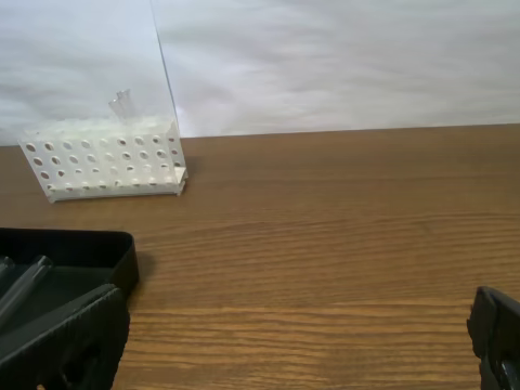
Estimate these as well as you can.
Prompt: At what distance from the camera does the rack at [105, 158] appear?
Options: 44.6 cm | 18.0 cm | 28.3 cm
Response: 44.6 cm

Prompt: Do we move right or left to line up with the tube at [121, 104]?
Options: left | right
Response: left

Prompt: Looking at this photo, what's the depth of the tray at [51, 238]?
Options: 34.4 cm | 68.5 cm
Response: 34.4 cm

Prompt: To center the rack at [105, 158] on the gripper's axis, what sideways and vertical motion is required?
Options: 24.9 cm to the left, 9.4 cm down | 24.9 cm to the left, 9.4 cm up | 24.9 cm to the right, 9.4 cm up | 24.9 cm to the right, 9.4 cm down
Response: 24.9 cm to the left, 9.4 cm down

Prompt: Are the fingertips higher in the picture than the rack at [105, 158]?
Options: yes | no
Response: no

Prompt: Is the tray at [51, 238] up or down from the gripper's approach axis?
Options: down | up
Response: down

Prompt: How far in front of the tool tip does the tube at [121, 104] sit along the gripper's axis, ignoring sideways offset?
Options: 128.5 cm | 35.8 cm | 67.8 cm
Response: 35.8 cm

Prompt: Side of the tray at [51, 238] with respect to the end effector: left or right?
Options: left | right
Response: left

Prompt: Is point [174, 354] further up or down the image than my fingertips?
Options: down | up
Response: down

